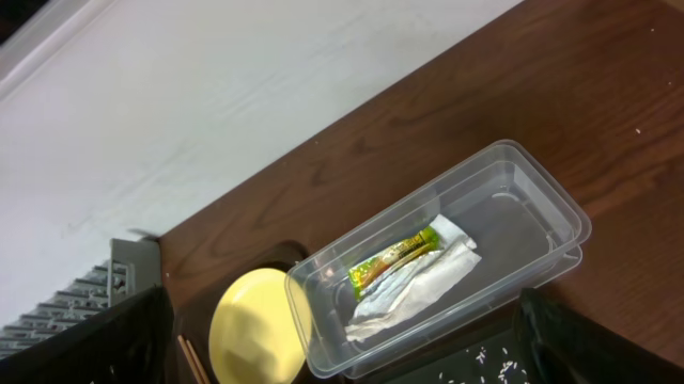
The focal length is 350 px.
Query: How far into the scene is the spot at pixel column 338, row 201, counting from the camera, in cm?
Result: 57cm
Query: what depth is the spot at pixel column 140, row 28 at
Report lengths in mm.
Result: 413mm
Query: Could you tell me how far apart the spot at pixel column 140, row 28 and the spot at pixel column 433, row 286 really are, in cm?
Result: 48cm
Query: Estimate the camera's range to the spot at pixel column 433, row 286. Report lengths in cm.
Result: 43cm
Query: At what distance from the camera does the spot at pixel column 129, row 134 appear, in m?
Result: 0.52m
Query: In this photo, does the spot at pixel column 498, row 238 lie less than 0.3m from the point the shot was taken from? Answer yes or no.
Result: no
